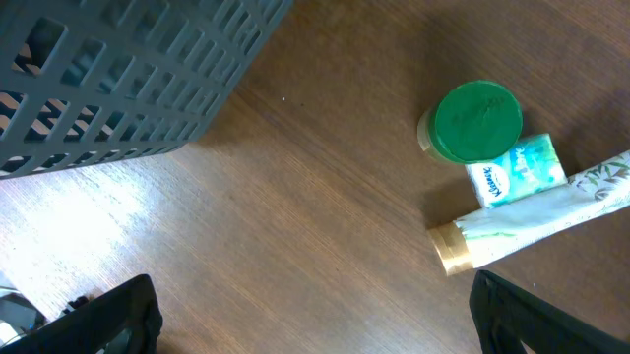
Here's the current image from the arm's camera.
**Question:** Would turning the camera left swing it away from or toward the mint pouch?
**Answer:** away from

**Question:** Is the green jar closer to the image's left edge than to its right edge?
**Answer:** no

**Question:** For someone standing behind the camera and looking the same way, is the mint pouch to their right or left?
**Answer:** right

